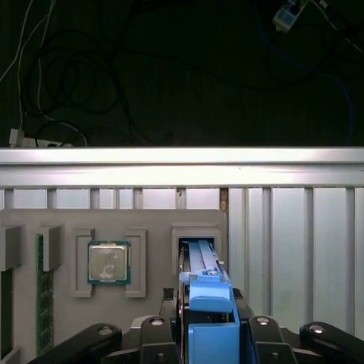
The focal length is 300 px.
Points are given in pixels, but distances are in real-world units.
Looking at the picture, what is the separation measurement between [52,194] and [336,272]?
276 mm

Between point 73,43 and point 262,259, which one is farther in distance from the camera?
point 73,43

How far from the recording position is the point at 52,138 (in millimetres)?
1122

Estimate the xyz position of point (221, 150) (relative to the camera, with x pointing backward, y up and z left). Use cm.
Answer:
(-27.8, 3.0, -3.6)

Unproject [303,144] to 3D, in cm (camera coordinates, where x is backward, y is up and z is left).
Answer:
(-110.7, 14.0, -45.5)

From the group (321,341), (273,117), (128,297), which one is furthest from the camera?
(273,117)

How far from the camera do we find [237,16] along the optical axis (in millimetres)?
1108

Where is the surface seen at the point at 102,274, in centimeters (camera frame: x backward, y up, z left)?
(-25.7, -7.9, 6.8)

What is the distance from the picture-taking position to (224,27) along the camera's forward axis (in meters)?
1.11

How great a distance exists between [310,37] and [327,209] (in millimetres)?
1062

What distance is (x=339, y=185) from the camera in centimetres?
27.6

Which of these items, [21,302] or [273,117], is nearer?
[21,302]

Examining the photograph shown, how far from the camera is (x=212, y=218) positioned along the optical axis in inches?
10.54

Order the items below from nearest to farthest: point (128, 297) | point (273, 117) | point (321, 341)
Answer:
point (321, 341)
point (128, 297)
point (273, 117)

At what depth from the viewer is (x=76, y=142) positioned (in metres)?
1.12

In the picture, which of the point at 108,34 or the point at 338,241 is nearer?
the point at 338,241

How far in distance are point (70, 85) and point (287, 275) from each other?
1085 millimetres

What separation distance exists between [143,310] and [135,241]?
6.4 cm

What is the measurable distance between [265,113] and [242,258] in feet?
3.05

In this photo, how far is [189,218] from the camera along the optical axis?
0.27 meters

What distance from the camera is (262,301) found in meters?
0.28

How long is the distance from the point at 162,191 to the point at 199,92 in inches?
35.49

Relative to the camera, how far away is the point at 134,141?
3.646 ft
